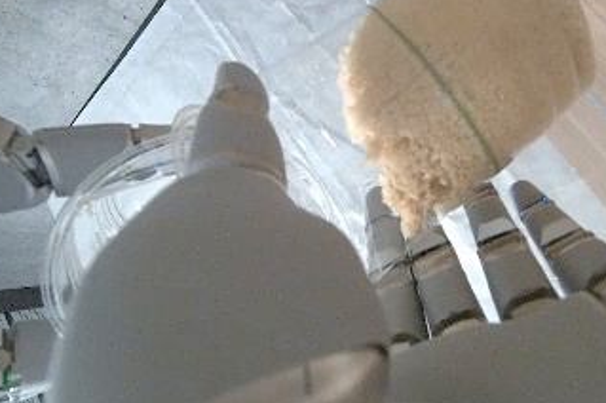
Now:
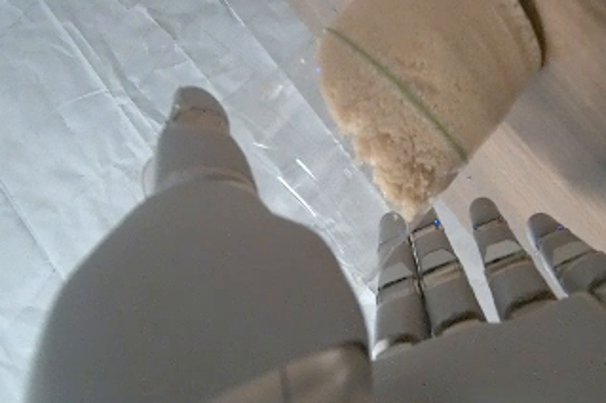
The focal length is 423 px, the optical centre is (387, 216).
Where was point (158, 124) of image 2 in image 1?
[296, 114]
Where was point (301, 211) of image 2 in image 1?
hidden
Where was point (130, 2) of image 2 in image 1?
out of view
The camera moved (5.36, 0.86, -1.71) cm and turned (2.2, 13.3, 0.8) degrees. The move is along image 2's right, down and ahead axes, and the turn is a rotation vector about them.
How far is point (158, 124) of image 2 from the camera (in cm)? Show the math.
In image 1: (296, 114)
Lens distortion: small, but non-square pixels can throw off triangulation
Estimated depth: about 71.1 cm
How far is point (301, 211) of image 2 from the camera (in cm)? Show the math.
In image 1: hidden, so can't triangulate
Estimated depth: about 67.2 cm
